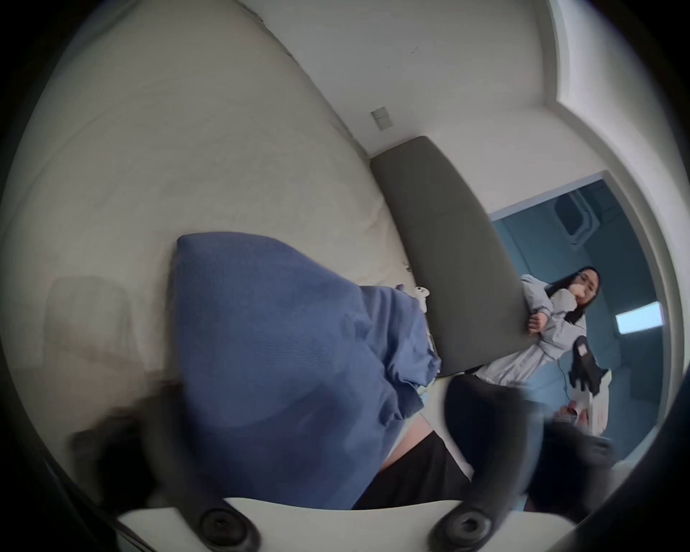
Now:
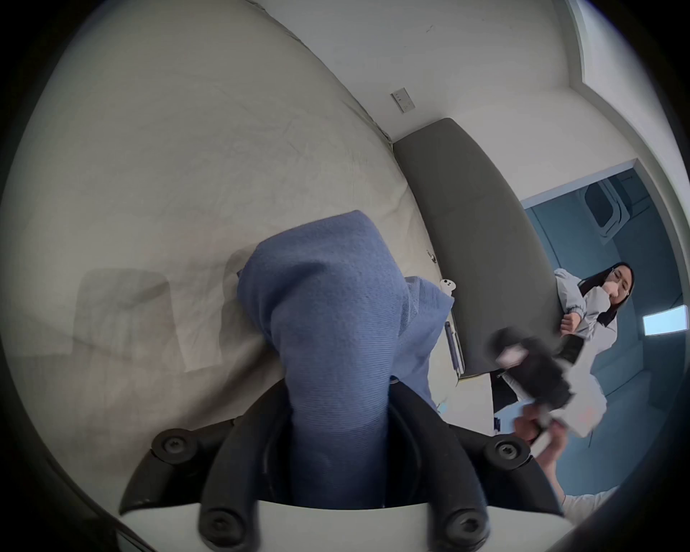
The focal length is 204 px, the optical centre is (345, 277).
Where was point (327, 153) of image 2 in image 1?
[307, 177]
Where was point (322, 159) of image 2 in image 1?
[303, 182]
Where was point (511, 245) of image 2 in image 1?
[480, 253]
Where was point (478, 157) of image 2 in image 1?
[451, 172]
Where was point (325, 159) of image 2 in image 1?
[306, 182]
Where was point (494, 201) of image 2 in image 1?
[464, 213]
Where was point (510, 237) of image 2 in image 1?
[479, 246]
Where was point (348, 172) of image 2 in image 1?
[324, 192]
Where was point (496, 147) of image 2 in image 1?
[469, 163]
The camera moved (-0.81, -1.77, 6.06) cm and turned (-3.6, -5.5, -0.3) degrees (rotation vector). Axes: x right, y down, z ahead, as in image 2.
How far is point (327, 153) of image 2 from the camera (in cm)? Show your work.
Same point in image 1: (307, 177)
Lens distortion: too large to triangulate
Depth by eye ≈ 25.2 cm
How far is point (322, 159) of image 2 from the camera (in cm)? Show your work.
Same point in image 1: (303, 182)
Lens distortion: too large to triangulate
Depth by eye ≈ 23.1 cm
